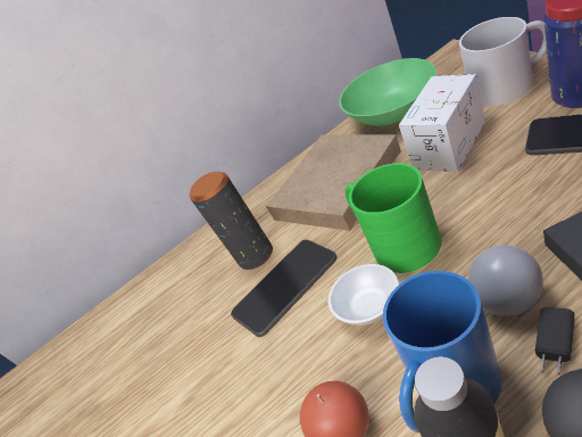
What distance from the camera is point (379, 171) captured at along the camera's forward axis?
1.878 feet

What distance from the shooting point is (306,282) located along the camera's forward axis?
2.004ft

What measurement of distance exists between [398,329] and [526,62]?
0.475 m

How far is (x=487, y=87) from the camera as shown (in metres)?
0.710

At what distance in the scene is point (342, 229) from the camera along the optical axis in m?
0.664

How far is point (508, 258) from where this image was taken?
17.33 inches

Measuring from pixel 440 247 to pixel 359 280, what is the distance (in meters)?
0.100

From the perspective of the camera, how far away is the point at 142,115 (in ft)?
2.926

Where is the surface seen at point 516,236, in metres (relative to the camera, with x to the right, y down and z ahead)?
(0.246, 0.019, 0.538)

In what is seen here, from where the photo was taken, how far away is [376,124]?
77.7cm

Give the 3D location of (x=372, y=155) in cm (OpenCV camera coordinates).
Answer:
(11.5, -8.8, 70.9)

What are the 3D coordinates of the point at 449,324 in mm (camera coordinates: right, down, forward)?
(144, 97, 448)

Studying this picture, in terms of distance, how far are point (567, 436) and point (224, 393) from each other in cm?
34.5

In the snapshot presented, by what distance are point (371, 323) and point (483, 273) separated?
140mm

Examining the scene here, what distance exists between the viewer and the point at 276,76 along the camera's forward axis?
3.233 feet

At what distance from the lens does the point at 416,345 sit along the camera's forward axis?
1.478 feet
